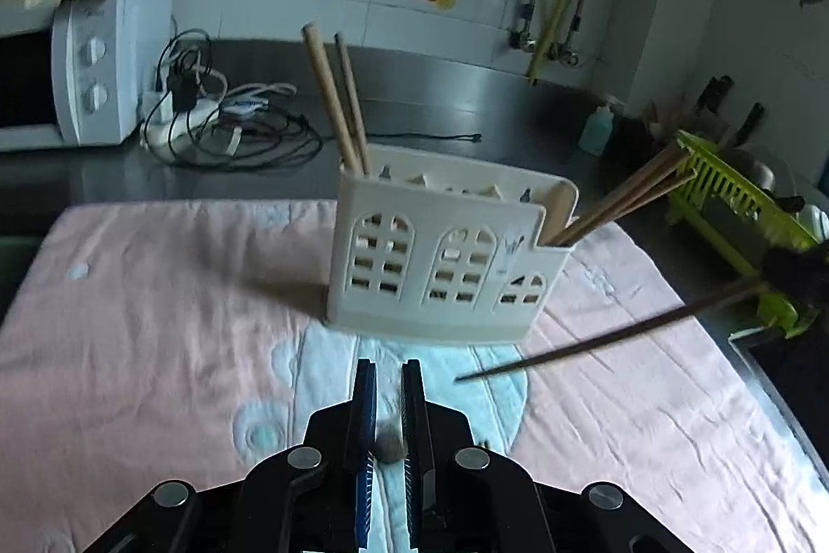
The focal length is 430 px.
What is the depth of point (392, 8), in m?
0.87
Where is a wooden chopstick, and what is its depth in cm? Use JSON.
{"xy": [314, 45], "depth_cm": 23.8}
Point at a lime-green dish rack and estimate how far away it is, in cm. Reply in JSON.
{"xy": [716, 178], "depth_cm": 63.2}
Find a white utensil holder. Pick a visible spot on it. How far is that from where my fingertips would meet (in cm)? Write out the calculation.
Where the fingertips would meet: pixel (390, 376), depth ≈ 13.1 cm
White utensil holder: pixel (439, 254), depth ≈ 31.6 cm
Ahead = object depth − fingertip depth = 31.6 − 13.1 = 18.5 cm
Right of the fingertips ≈ 3.6 cm
Down from the fingertips ≈ -4.1 cm
Straight-line distance = √(ahead² + right² + down²) = √(18.5² + 3.6² + (-4.1)²) = 19.3 cm
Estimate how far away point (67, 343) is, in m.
0.28
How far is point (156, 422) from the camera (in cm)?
25.3
